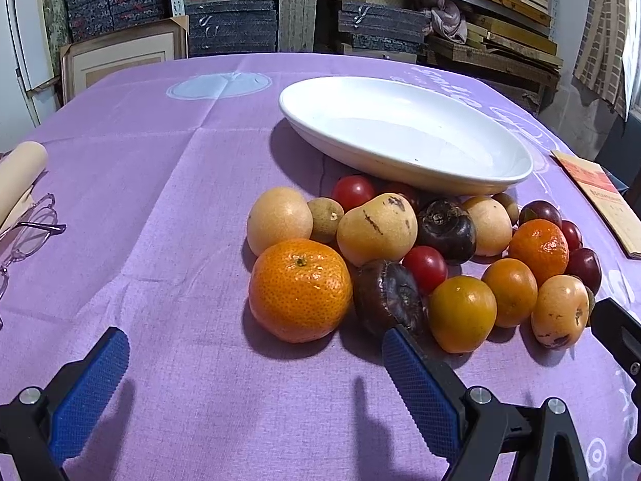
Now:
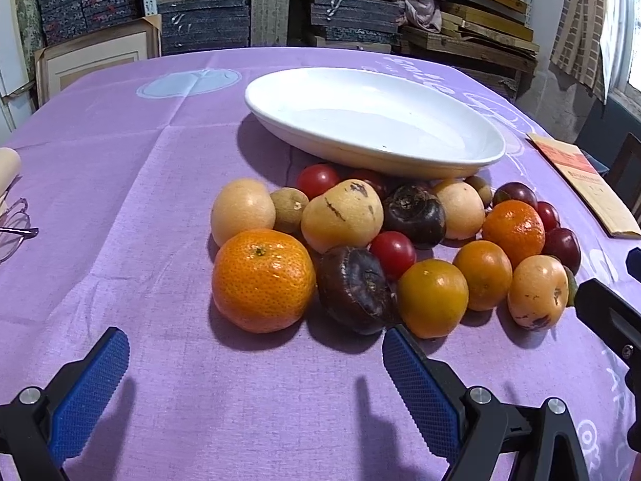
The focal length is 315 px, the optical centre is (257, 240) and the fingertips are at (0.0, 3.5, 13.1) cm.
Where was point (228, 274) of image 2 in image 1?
[269, 283]
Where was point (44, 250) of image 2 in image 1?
[70, 247]
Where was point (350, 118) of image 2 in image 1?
[381, 128]
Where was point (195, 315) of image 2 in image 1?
[229, 322]
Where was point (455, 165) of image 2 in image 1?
[486, 183]
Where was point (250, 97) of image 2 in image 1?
[284, 103]
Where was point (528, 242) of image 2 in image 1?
[553, 262]
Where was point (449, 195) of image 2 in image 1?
[479, 212]
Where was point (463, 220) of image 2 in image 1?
[492, 238]
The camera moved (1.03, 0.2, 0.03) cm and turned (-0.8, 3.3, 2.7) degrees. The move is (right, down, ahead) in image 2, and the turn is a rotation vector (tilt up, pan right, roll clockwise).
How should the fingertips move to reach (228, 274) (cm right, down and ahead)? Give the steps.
Match in image 1: (269, 283)
Lens distortion: small
Corrected for the turn = (269, 283) rotated by (0.8, -3.3, -2.7) degrees = (253, 278)
Parallax in x = 253 - 228 = 25 px
Pixels from centre = 253 - 257 = -4 px
Depth = (focal length × move right - pixels from centre × move ahead) / parallax = (315 × 1.03 - (-4) × 0.03) / 25 = (324.45 - (-0.12)) / 25 = 324.57 / 25 = 13.0 cm
Right of the camera = (x - centre x) × depth / focal length = (228 - 257) × 13.0 / 315 = -1.2 cm
Down from the camera = (y - centre y) × depth / focal length = (274 - 240) × 13.0 / 315 = 1.4 cm
Offset = (right, down, depth) - fingertips = (-1.2, 1.4, 13.0) - (0.0, 3.5, 13.1) = (-1.2, -2.1, -0.1) cm
Between the fingers? no
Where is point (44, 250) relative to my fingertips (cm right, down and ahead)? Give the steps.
Match in image 1: (70, 247)
Lens distortion: too large to triangulate
Estimated depth ≈ 19.3 cm
Right of the camera ≈ -15.7 cm
Down from the camera ≈ 0.7 cm
Offset = (right, down, depth) - fingertips = (-15.7, 0.7, 19.3) - (0.0, 3.5, 13.1) = (-15.7, -2.8, 6.2) cm
Between the fingers? no
